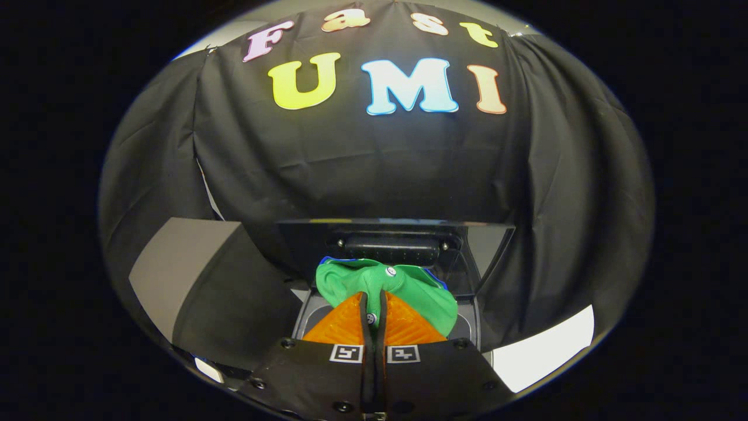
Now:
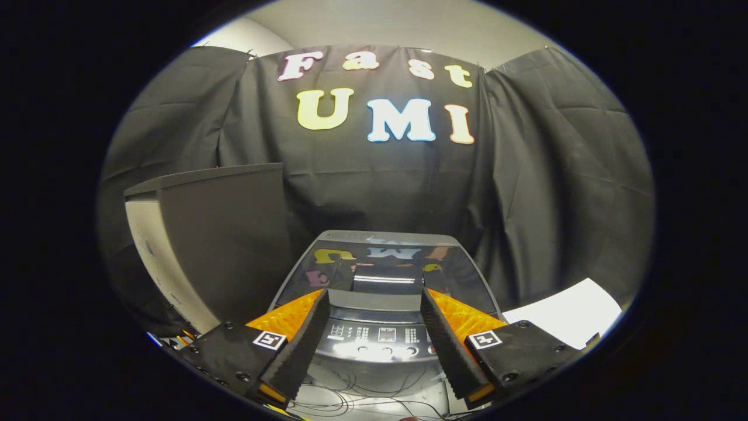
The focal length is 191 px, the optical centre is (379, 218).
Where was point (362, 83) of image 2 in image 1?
[351, 44]
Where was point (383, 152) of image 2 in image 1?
[389, 128]
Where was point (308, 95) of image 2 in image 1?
[282, 69]
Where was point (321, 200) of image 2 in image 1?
[320, 192]
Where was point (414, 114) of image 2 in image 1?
[427, 78]
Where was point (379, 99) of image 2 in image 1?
[377, 60]
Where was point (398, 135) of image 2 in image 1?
[408, 106]
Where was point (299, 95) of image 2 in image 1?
[271, 71]
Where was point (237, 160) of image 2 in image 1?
[221, 162]
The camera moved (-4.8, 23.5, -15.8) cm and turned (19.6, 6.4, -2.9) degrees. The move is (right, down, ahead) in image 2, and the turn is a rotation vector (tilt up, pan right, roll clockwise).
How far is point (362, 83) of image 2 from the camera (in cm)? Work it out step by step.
Same point in image 1: (351, 44)
Lens distortion: too large to triangulate
Depth by eye ≈ 84.0 cm
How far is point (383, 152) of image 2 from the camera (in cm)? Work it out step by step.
Same point in image 1: (389, 128)
Lens distortion: too large to triangulate
Depth by eye ≈ 91.7 cm
